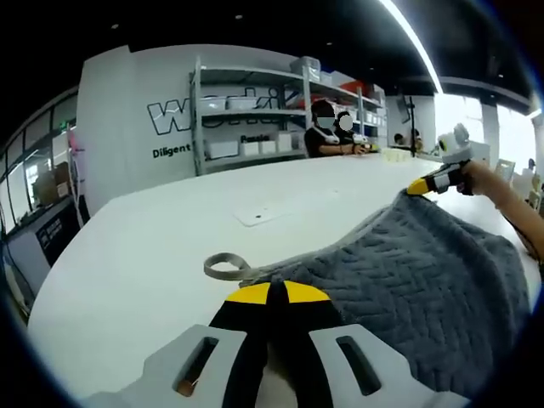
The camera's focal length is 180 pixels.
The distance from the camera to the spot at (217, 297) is 15.3 centimetres.
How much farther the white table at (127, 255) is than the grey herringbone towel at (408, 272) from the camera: 8.9 centimetres.
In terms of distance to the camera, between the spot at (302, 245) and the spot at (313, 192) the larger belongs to the spot at (313, 192).
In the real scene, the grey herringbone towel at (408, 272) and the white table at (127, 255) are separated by 36.9 centimetres, point to point.
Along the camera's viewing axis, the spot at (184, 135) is 206.4 centimetres out.
